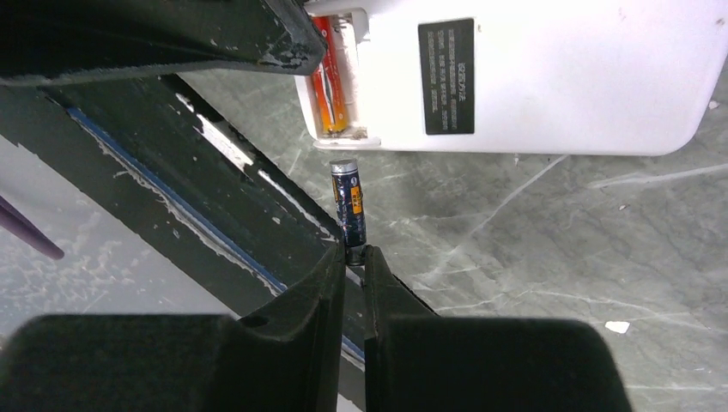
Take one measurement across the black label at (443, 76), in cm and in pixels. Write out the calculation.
True size ≈ 1.7 cm
Opposite edges: (421, 77), (473, 76)
Size in the image = sqrt((473 - 421)^2 + (77 - 76)^2) = 52 px
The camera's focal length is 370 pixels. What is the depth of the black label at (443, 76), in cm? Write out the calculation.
Distance from the camera = focal length * true size / size in the image = 370 * 1.7 / 52 = 12.1 cm
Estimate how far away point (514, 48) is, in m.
0.111
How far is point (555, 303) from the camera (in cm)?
18.2
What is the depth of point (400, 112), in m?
0.133
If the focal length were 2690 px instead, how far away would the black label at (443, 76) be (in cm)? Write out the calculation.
Distance from the camera = focal length * true size / size in the image = 2690 * 1.7 / 52 = 87.9 cm
